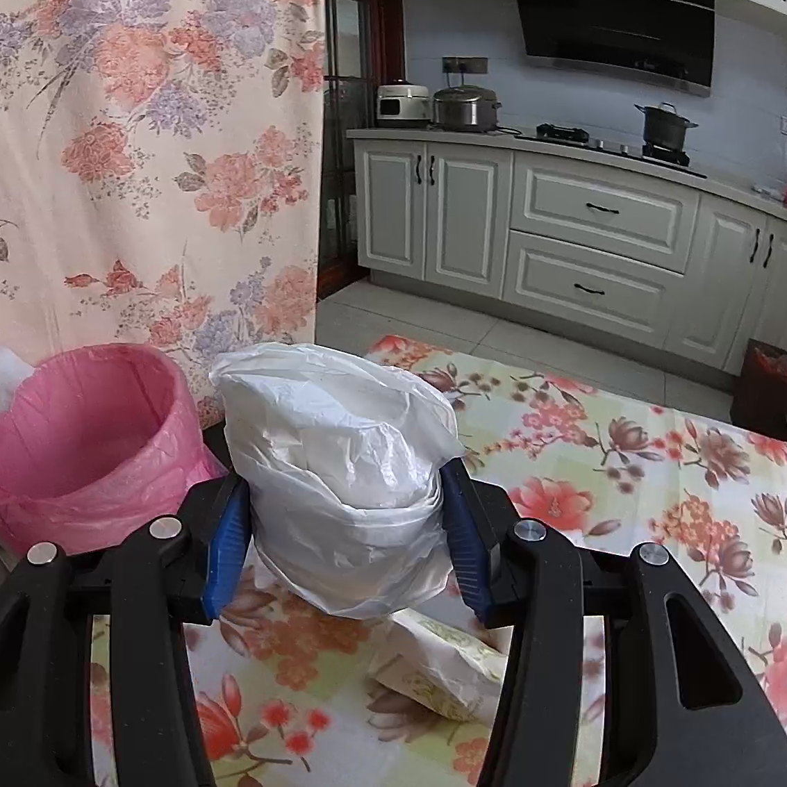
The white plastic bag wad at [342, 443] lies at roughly 8.8 cm from the camera.
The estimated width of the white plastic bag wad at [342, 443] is 5.0 cm.
